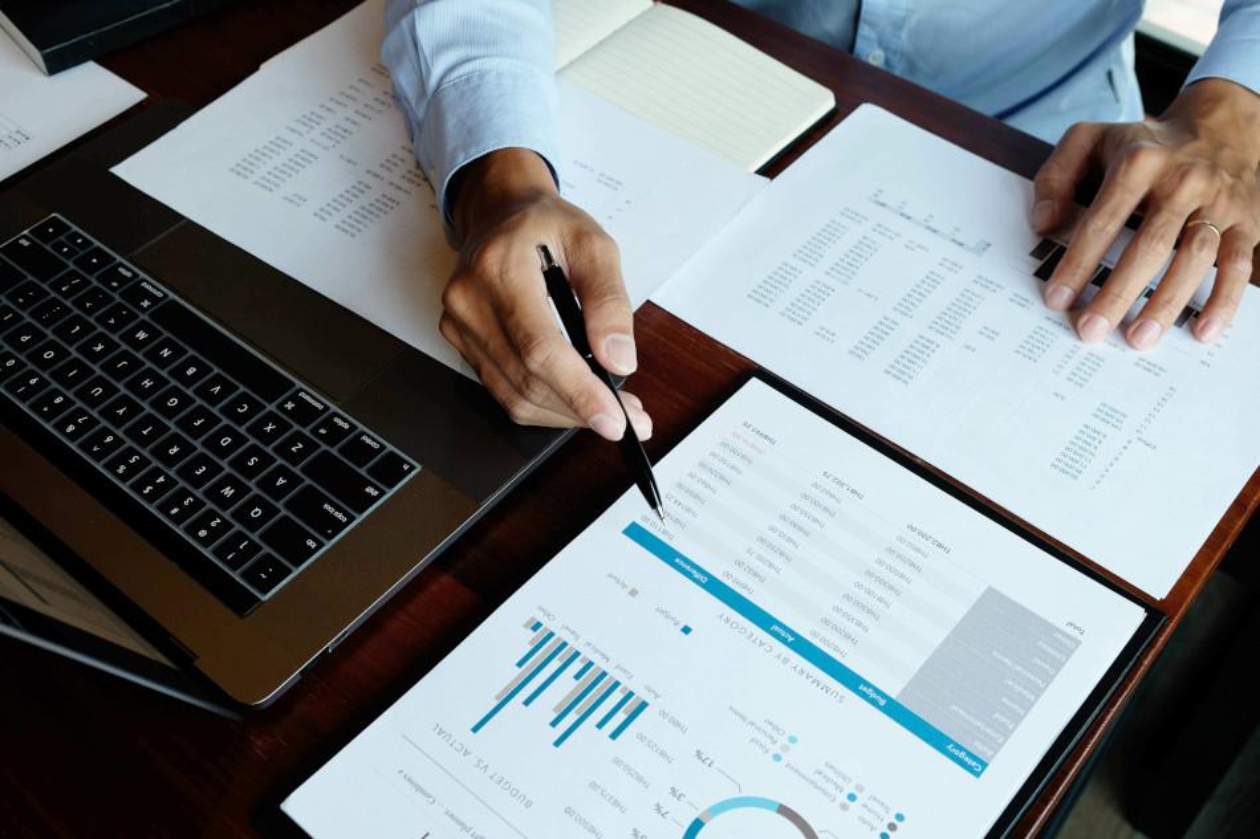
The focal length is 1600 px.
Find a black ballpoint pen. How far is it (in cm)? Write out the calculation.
Position in the image: (589, 357)
Edges: (539, 245), (663, 518)
Size in the image = √((663 − 539)² + (518 − 245)²) = 300 px
Actual size ≈ 14.0 cm
Distance from the camera = focal length × actual size / size in the image = 1600 × 14.0 / 300 = 74.7 cm
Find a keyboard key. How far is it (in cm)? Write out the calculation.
Position in the image: (222, 350)
Edges: (155, 306), (284, 394)
Size in the image = √((284 − 155)² + (394 − 306)²) = 156 px
Actual size ≈ 7.4 cm
Distance from the camera = focal length × actual size / size in the image = 1600 × 7.4 / 156 = 75.9 cm
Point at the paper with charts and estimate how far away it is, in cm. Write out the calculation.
Position in the image: (748, 666)
Edges: (284, 805), (1126, 599)
Size in the image = √((1126 − 284)² + (805 − 599)²) = 867 px
Actual size ≈ 36.5 cm
Distance from the camera = focal length × actual size / size in the image = 1600 × 36.5 / 867 = 67.4 cm
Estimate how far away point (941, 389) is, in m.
0.777
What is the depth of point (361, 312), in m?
0.798
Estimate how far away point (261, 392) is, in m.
0.746
